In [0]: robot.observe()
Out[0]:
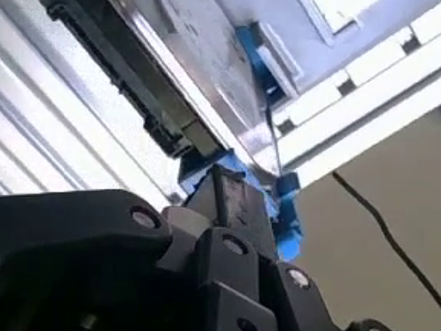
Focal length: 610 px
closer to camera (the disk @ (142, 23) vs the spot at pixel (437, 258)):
the disk @ (142, 23)
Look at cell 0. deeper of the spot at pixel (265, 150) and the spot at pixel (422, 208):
the spot at pixel (422, 208)
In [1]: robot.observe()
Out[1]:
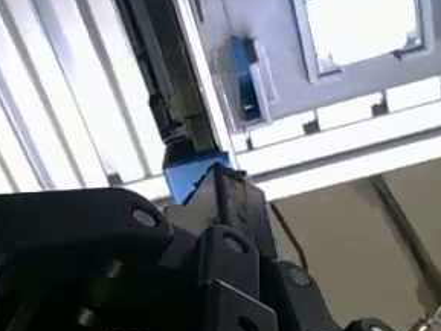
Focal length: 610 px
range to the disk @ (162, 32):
16.6 cm
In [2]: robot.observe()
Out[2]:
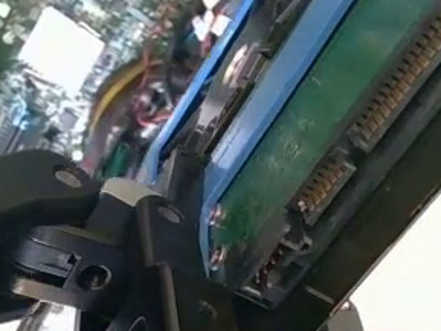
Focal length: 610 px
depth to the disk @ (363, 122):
10.1 cm
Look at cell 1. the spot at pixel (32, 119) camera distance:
34.4 cm
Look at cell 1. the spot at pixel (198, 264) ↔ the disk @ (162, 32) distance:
7.9 cm
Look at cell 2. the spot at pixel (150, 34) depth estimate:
42.9 cm
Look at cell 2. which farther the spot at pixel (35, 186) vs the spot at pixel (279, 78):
the spot at pixel (279, 78)
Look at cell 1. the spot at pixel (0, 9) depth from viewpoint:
31.5 cm
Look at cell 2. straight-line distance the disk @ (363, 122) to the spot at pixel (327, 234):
2.0 cm
